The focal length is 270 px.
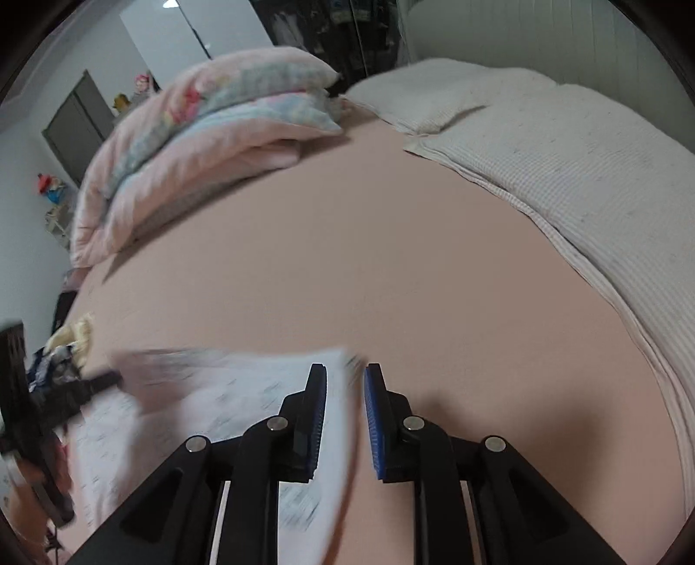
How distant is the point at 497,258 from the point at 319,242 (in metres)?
0.194

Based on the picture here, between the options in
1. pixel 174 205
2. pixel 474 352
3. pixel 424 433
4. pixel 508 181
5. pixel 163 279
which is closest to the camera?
pixel 424 433

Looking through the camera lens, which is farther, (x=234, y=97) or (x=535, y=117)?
(x=234, y=97)

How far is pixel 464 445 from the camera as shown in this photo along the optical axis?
0.231 ft

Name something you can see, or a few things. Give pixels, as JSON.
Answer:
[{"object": "cream blanket", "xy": [564, 165]}]

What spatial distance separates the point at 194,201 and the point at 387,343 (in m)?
0.622

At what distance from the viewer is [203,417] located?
211 mm

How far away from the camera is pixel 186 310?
32.0cm

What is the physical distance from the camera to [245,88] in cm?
43.7

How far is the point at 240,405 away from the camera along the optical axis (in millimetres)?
209

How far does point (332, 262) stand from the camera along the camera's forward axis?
0.278 metres

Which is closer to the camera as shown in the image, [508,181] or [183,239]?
[508,181]

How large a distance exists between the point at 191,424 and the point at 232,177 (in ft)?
1.785

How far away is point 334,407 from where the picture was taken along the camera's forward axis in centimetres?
18.6

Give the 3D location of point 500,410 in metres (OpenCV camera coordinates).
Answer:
(0.103, 0.070, 0.145)

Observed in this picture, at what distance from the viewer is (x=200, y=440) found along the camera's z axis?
0.067m

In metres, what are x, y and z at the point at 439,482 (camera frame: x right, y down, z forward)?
(0.024, 0.045, 0.053)

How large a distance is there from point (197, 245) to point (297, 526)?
45.0 cm
